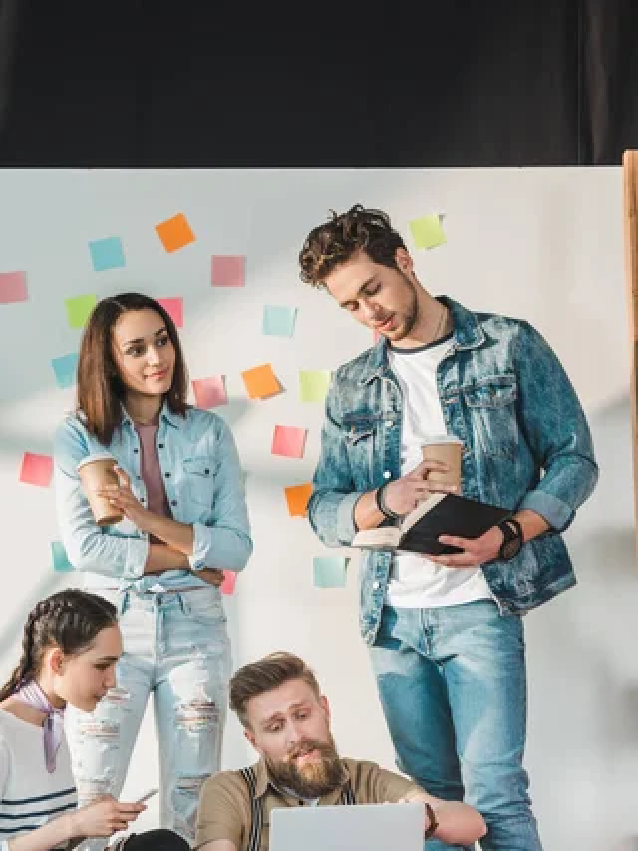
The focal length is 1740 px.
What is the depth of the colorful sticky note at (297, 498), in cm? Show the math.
Endpoints: (298, 484), (298, 517)
Physical size ≈ 7.8 cm
Apparent size = 517 - 484 = 33 px
Depth = focal length · physical size / apparent size = 1740 · 7.8 / 33 = 411.3 cm
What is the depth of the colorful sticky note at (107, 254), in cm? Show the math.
Endpoints: (90, 257), (124, 251)
Physical size ≈ 8.0 cm
Apparent size = √((124 - 90)² + (257 - 251)²) = 35 px
Depth = focal length · physical size / apparent size = 1740 · 8.0 / 35 = 397.7 cm
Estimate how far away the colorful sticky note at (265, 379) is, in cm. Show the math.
Endpoints: (246, 394), (280, 382)
Physical size ≈ 8.5 cm
Apparent size = √((280 - 246)² + (394 - 382)²) = 36 px
Depth = focal length · physical size / apparent size = 1740 · 8.5 / 36 = 410.8 cm
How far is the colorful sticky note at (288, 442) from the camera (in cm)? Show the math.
Endpoints: (272, 441), (306, 441)
Physical size ≈ 8.0 cm
Apparent size = 306 - 272 = 34 px
Depth = focal length · physical size / apparent size = 1740 · 8.0 / 34 = 409.4 cm
